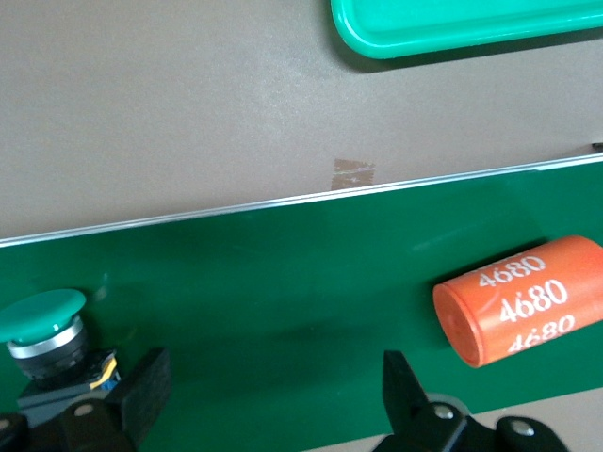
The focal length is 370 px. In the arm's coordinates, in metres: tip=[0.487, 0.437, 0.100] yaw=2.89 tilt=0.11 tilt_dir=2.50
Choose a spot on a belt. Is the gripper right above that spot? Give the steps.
Belt: pixel (283, 273)
Where the gripper would land: (276, 325)
Gap right in the image ≈ 0.004 m
Gap up in the image ≈ 0.029 m
Image right, in the arm's axes = (cos(yaw), sin(yaw)) = (cos(2.89), sin(2.89)) = (-0.969, 0.249)
Image up, in the arm's axes = (-sin(yaw), cos(yaw)) = (-0.249, -0.969)
Move = gap right × image right + gap up × image up = 0.004 × (-0.969, 0.249) + 0.029 × (-0.249, -0.969) = (-0.011, -0.027) m
Target = tip + move = (0.487, 0.437) + (-0.011, -0.027) = (0.476, 0.410) m
Distance to move = √((-0.011)² + (-0.027)²) = 0.029 m
Lined up (within 0.02 m)? 0.029 ≥ 0.02, so no
